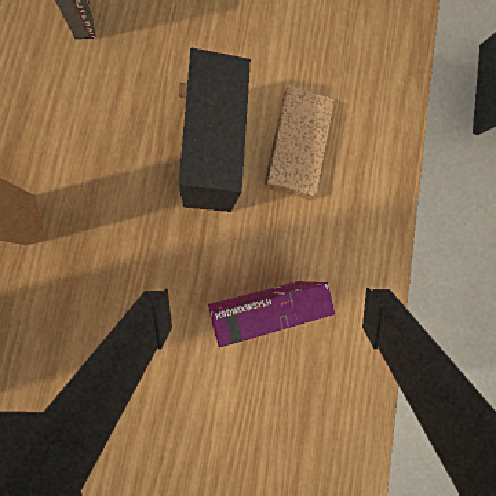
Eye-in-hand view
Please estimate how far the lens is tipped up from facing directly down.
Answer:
11°
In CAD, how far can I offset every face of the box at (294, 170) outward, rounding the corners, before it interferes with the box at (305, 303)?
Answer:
7.5 cm
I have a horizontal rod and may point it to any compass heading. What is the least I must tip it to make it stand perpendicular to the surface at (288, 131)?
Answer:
90°
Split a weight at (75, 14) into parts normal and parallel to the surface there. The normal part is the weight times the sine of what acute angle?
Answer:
0°
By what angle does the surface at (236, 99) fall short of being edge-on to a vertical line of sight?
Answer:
90°
